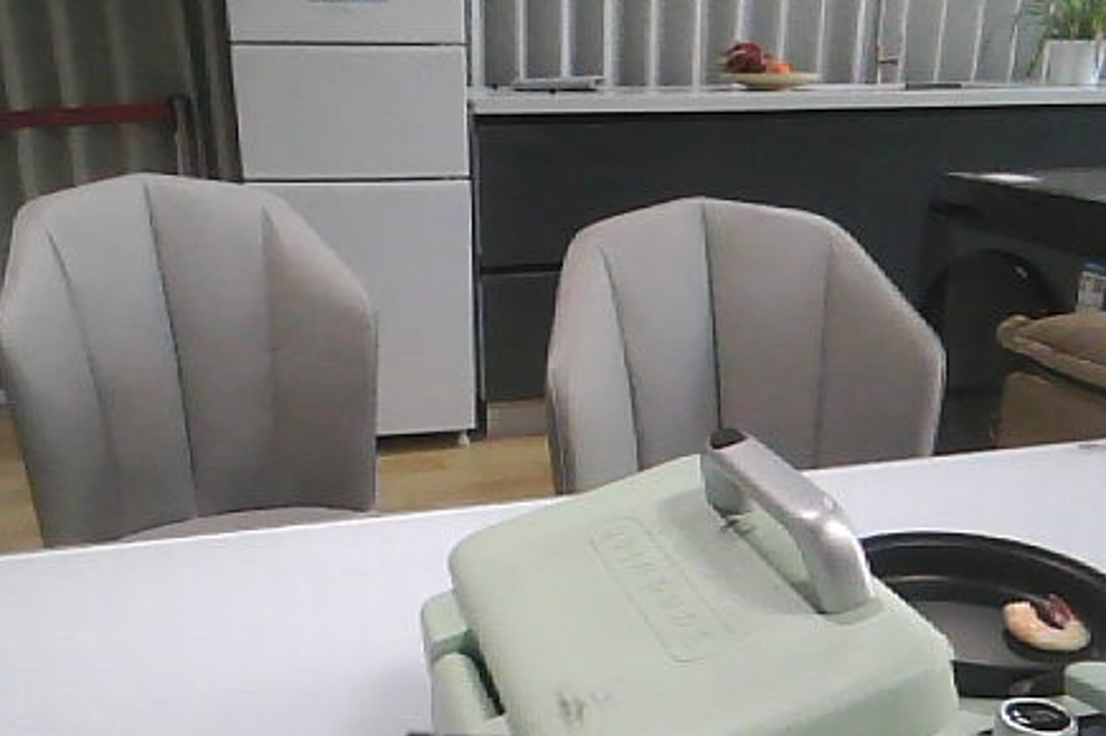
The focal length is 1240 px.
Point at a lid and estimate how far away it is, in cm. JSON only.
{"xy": [637, 615], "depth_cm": 53.7}
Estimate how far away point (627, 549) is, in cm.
59.1
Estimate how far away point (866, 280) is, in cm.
148.1
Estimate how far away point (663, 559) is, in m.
0.57
